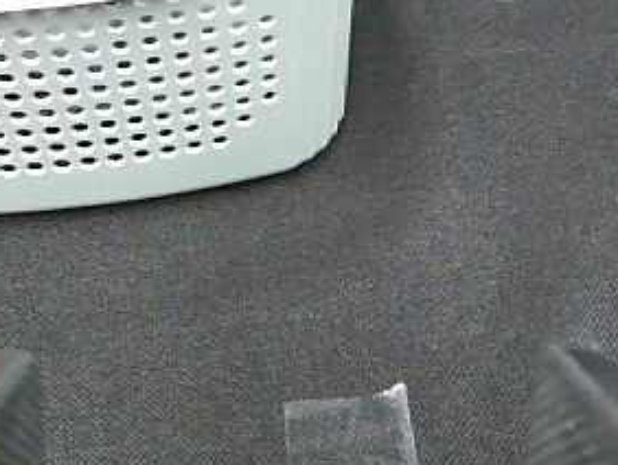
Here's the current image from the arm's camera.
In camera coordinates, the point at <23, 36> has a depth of 344 millimeters.
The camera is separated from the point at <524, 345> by 402 millimeters.
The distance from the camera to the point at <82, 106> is 377 millimeters.
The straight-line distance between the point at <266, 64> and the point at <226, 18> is 31 millimeters.
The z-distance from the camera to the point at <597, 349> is 401 millimeters.
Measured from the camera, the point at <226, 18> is 358 millimeters away.
